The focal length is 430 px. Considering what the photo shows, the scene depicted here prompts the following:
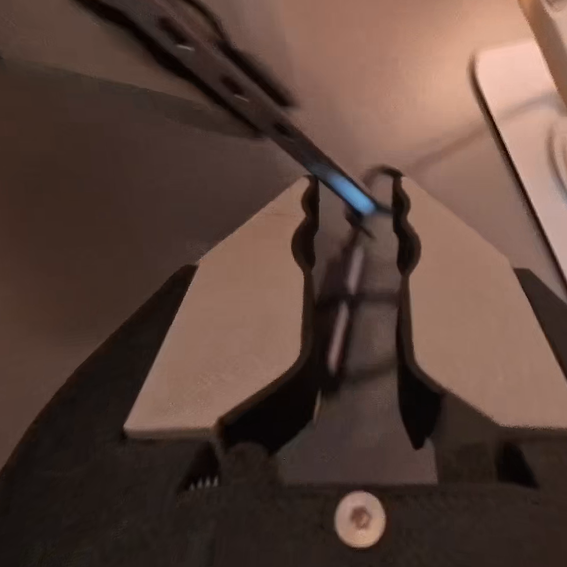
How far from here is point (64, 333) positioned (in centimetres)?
16.8

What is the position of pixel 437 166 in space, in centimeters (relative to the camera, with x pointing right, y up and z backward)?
(9.8, 7.4, -24.7)

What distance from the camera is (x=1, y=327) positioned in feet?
0.531

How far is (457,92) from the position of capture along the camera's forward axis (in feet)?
0.863

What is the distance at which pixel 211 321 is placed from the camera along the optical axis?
86 mm

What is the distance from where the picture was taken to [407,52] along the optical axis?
0.819ft

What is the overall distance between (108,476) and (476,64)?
0.317m

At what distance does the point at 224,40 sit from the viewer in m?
0.103

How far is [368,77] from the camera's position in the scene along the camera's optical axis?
0.769 ft

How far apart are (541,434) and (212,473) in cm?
4.9

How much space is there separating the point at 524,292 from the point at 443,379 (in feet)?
0.095

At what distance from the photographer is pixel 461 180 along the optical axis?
0.254 meters

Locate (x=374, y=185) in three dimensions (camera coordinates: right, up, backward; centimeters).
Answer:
(5.2, 5.5, -22.6)

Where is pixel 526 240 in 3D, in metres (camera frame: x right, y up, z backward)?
(0.170, 0.031, -0.271)

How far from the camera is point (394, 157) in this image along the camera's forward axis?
235 millimetres
